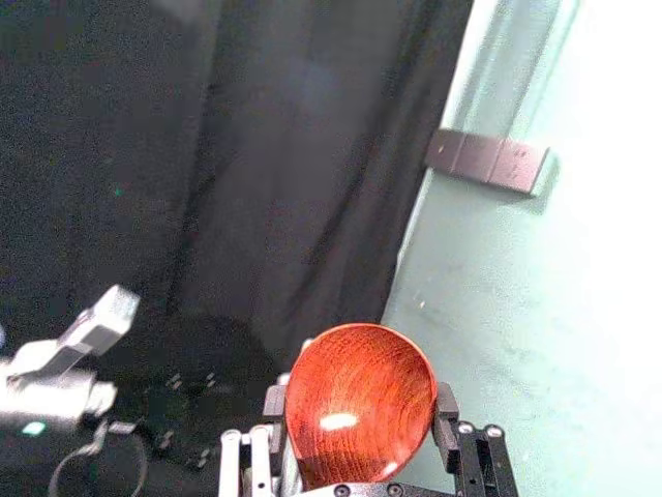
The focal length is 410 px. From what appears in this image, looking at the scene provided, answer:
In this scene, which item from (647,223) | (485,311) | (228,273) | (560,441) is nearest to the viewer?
(647,223)

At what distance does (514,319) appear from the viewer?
0.761 meters

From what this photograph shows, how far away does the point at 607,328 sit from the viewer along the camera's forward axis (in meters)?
0.645

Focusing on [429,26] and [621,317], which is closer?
[621,317]

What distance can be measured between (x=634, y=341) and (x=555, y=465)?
24.8cm

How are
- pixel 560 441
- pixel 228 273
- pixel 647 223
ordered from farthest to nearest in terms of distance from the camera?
1. pixel 228 273
2. pixel 560 441
3. pixel 647 223

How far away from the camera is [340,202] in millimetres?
919

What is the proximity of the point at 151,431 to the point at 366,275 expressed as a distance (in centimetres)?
63.3

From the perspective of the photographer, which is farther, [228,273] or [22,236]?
[228,273]

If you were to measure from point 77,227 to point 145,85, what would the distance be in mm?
280

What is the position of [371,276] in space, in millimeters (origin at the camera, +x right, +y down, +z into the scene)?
(98, 65, 972)

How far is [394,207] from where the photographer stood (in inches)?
37.00

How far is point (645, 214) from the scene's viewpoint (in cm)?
62.1

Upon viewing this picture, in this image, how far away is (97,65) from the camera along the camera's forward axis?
65.8cm

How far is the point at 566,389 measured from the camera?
681 mm

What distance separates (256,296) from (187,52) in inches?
20.67

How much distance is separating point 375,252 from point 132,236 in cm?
52.0

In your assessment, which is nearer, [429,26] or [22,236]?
[22,236]

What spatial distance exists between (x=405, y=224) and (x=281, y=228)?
0.950ft

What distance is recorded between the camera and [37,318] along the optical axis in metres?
0.744

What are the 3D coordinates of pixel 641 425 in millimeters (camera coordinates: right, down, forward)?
(462, 261, 600)

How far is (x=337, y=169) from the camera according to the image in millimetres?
891

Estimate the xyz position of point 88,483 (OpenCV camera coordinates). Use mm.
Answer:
(-272, 262, 453)
